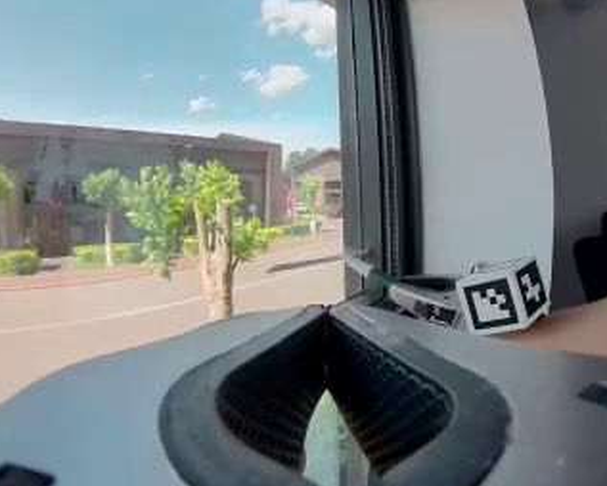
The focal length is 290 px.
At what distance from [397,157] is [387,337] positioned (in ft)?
1.743

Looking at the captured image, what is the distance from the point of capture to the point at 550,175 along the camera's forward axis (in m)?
0.392

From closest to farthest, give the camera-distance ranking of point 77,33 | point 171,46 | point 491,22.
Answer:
1. point 77,33
2. point 171,46
3. point 491,22

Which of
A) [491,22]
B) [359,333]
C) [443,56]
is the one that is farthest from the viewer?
[443,56]

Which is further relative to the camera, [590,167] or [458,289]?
[590,167]

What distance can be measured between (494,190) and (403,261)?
0.234 meters

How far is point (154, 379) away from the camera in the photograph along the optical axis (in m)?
0.070

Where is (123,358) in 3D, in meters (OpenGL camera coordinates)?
(-0.051, -0.035, -0.078)

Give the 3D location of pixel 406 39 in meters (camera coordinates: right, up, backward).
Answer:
(0.229, 0.438, -0.504)

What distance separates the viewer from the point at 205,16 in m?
0.311

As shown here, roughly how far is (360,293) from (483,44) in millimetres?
576

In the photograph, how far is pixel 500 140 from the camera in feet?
1.439

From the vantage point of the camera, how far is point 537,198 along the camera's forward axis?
0.418 m

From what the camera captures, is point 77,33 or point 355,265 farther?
point 355,265

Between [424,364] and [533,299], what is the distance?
289 millimetres

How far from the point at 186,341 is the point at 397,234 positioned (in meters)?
0.545

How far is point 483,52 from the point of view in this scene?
41.1 cm

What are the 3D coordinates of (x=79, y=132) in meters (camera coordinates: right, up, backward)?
(-0.246, 0.104, -0.257)

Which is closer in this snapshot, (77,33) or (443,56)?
(77,33)

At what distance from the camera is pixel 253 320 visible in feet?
0.344

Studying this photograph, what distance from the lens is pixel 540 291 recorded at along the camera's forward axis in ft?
0.902

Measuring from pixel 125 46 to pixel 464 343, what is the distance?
0.407 meters

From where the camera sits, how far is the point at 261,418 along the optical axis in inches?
3.34
